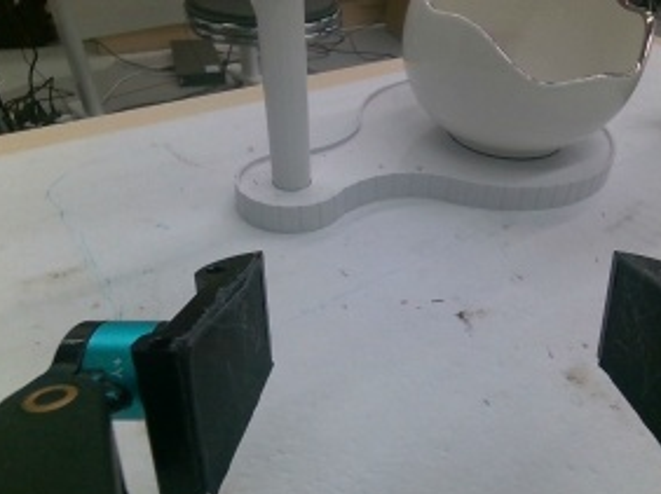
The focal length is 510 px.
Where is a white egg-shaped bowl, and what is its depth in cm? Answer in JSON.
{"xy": [542, 64], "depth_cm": 33.6}
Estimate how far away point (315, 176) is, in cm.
27.4
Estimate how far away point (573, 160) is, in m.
0.307
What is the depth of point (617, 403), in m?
0.191
